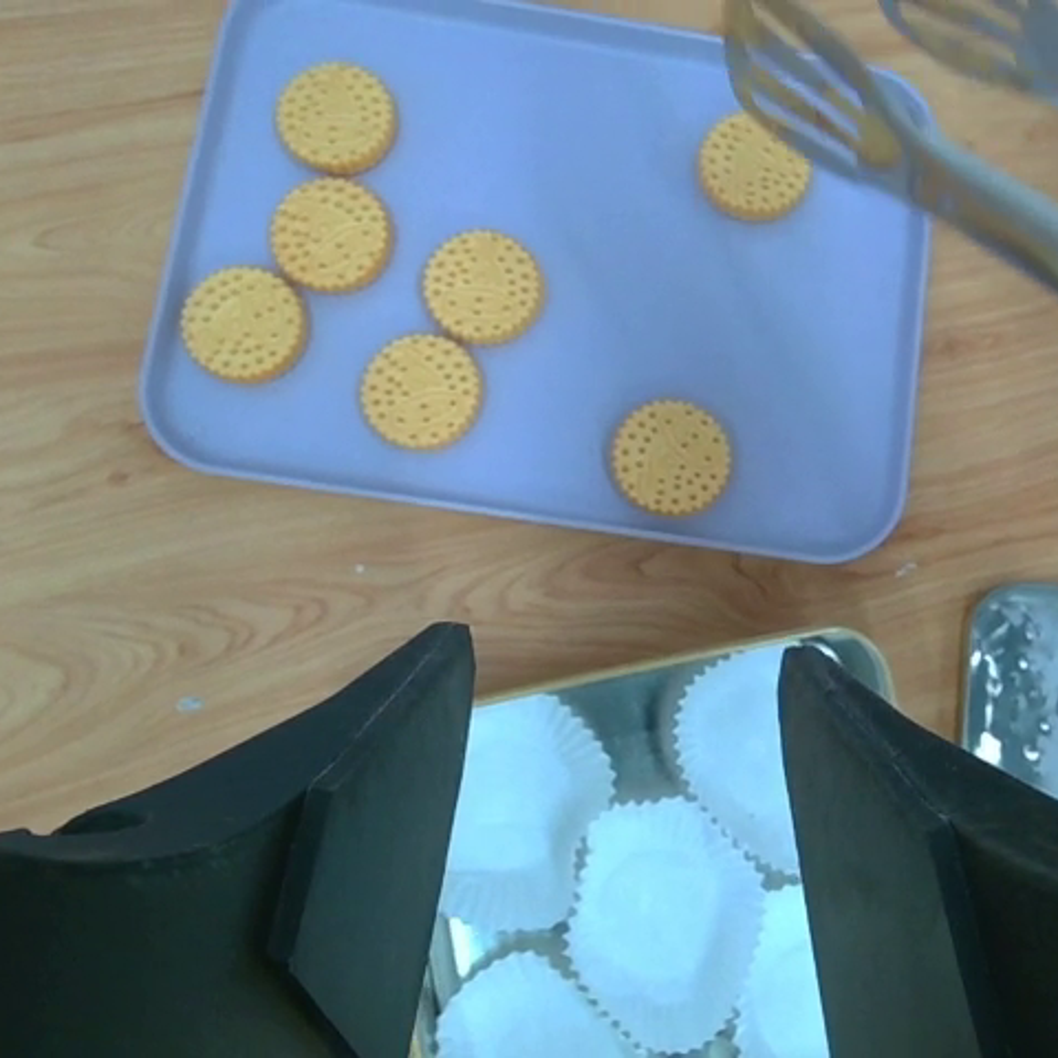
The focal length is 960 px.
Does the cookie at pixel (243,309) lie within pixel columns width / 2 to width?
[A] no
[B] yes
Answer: [A]
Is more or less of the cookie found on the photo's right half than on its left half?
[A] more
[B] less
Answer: [B]
